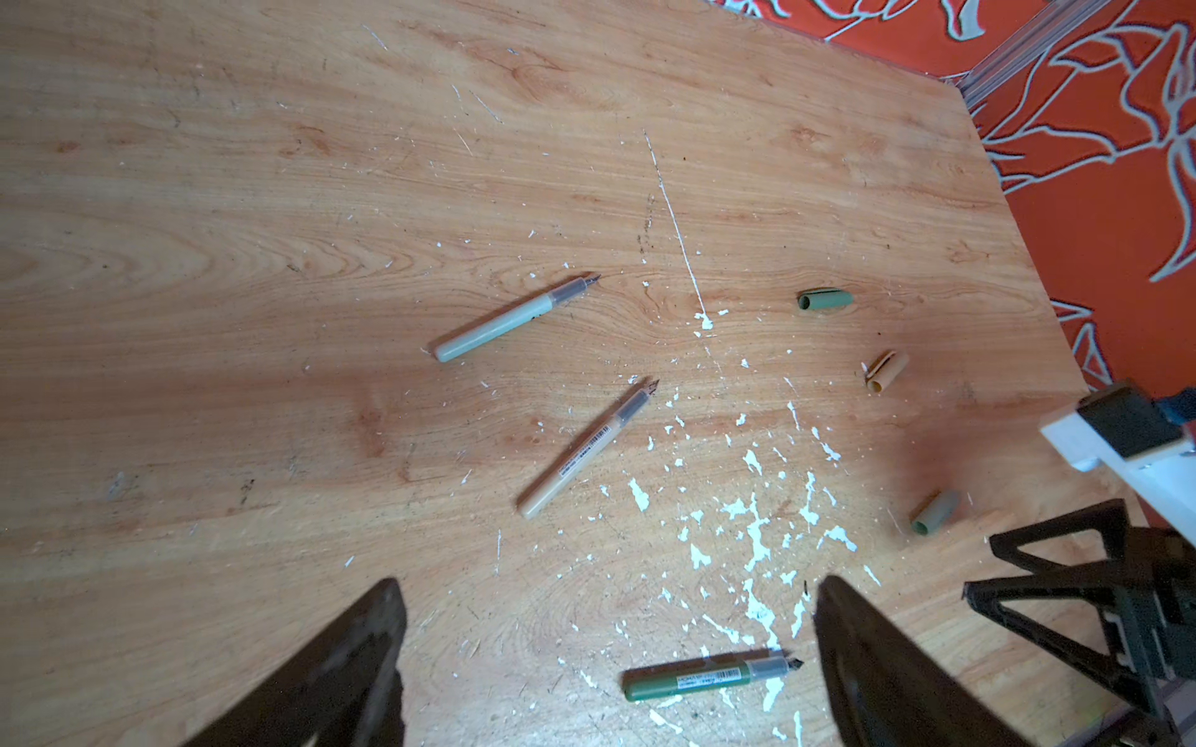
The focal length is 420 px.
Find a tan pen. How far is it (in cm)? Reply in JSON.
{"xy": [586, 450], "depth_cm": 26.6}
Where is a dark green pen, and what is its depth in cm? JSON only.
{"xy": [709, 677], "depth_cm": 25.1}
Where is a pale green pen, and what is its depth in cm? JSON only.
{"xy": [511, 319], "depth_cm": 27.3}
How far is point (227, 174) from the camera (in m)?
0.249
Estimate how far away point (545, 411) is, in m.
0.274
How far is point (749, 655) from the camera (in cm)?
27.3
